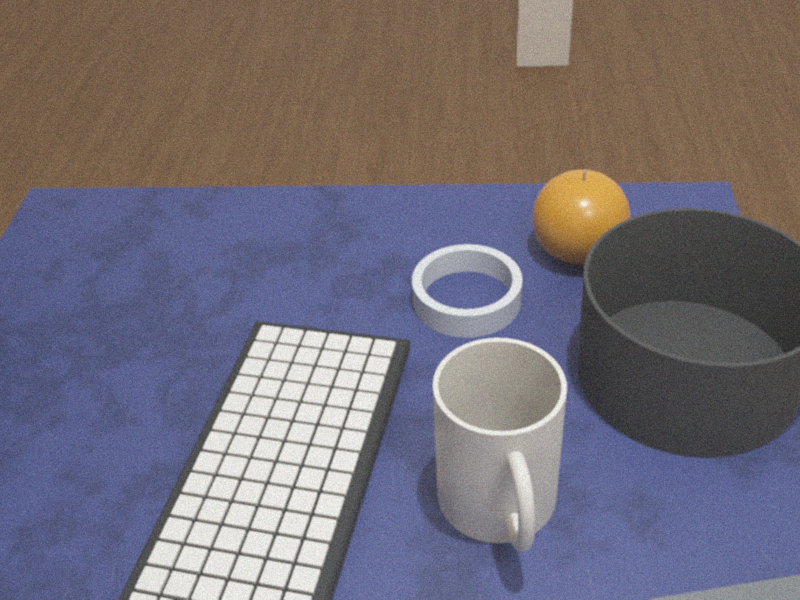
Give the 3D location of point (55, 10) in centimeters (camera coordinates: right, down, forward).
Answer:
(-112.5, -94.6, 312.7)

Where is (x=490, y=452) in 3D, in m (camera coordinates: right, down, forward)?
(0.054, 0.091, 0.571)

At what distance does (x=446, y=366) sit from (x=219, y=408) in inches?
7.87

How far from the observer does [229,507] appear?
647mm

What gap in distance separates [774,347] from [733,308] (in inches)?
1.83

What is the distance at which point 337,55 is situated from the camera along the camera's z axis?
9.166 ft

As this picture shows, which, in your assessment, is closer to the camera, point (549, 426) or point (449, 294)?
point (549, 426)

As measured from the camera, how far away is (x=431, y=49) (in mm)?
2792

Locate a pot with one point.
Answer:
(697, 313)

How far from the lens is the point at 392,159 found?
2370 millimetres

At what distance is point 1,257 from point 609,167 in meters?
1.679

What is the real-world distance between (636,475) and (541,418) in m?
0.085

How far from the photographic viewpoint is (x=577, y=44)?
2.769 meters

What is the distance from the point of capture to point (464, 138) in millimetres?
2425

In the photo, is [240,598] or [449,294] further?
[449,294]

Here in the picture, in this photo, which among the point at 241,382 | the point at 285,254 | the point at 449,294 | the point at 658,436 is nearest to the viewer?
the point at 658,436

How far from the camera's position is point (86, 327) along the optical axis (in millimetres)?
811

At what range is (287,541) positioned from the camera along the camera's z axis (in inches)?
24.44
